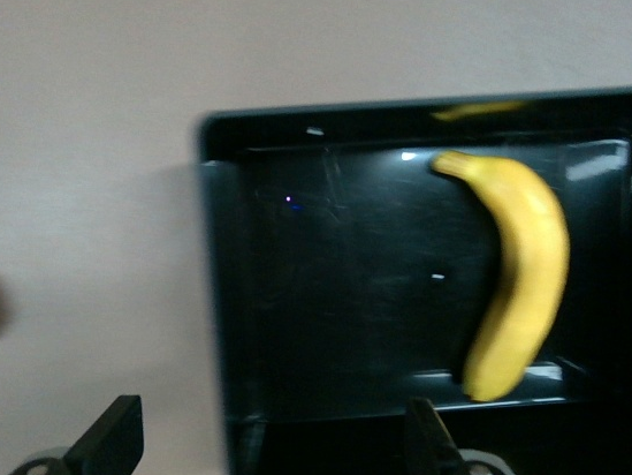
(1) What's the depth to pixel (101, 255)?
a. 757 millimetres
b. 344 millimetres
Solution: b
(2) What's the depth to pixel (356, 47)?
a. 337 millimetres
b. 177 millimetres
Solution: a
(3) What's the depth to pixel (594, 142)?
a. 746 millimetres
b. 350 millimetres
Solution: b
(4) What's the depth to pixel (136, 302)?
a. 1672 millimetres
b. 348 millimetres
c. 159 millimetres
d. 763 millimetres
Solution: b
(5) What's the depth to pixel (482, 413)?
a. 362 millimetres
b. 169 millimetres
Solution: a
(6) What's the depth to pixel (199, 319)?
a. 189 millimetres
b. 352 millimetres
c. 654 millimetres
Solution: b
